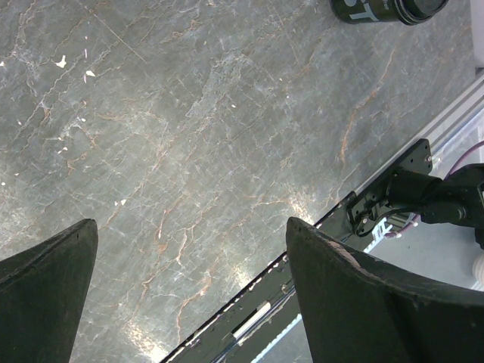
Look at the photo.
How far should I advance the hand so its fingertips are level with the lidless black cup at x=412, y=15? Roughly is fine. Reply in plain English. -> The forward offset of the lidless black cup at x=412, y=15 from the gripper's fingertips along the approach axis is 26 cm.
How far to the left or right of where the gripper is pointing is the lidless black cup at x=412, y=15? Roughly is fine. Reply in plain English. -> The side-to-side move that centers the gripper on the lidless black cup at x=412, y=15 is 23 cm right.
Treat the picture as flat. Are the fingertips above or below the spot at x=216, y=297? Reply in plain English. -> The fingertips appear above the spot at x=216, y=297 in the picture.
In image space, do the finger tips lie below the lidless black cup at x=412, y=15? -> Yes.
